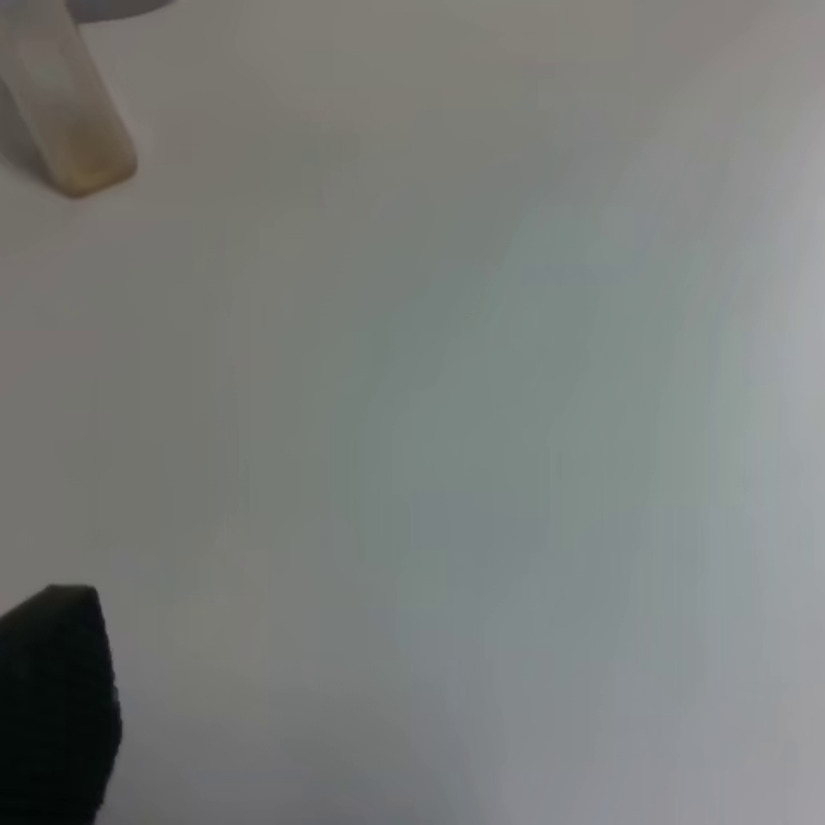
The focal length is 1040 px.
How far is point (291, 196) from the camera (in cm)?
56.3
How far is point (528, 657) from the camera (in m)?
0.402
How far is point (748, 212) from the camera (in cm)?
55.8
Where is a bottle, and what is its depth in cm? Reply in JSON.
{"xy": [31, 42], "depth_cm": 48.9}
